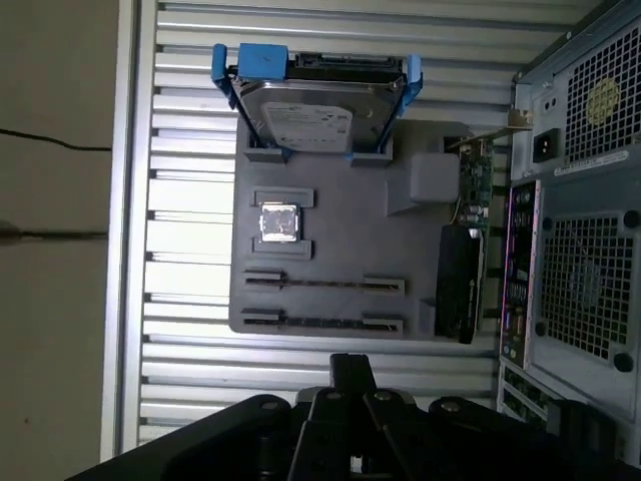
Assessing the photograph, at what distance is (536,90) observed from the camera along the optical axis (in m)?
0.355

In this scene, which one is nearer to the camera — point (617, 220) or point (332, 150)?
point (617, 220)

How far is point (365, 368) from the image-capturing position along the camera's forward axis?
0.457ft

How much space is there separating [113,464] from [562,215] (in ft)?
1.016

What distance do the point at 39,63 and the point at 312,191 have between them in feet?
4.148

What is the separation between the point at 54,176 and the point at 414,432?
1386mm

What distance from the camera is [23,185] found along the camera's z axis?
117.9cm

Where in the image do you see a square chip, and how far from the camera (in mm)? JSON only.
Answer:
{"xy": [277, 223], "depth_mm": 358}

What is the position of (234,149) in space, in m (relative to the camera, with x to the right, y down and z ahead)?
(-0.082, -0.090, 0.374)

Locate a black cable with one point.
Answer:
(50,139)

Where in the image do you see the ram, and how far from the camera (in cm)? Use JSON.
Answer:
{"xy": [321, 321], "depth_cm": 37.0}

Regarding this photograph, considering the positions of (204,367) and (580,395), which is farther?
(204,367)

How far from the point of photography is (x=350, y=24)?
1.224ft

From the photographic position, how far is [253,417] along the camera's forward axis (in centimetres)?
10.1

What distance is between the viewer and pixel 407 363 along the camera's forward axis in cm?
37.9

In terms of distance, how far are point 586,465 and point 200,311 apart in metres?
0.343

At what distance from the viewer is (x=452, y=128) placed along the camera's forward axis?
1.224ft

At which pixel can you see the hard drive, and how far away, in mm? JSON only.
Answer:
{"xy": [311, 111], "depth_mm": 259}

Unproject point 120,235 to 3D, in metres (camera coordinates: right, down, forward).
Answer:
(-0.191, -0.008, 0.374)

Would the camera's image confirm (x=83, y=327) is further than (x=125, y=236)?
Yes

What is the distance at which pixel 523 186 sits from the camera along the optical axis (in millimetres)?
343
